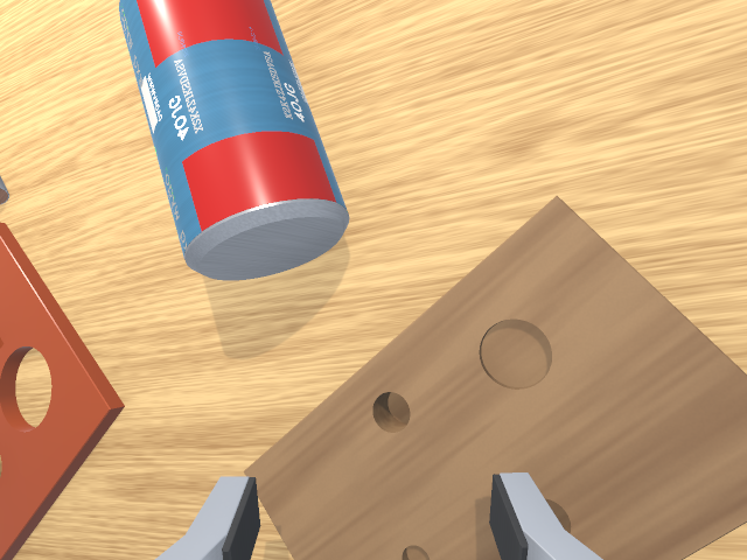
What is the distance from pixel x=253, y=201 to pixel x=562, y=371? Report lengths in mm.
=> 115
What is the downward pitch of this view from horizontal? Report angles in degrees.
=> 67
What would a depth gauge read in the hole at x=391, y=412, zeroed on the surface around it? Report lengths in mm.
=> 16
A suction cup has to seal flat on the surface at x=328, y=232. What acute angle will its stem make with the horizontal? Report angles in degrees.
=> 0
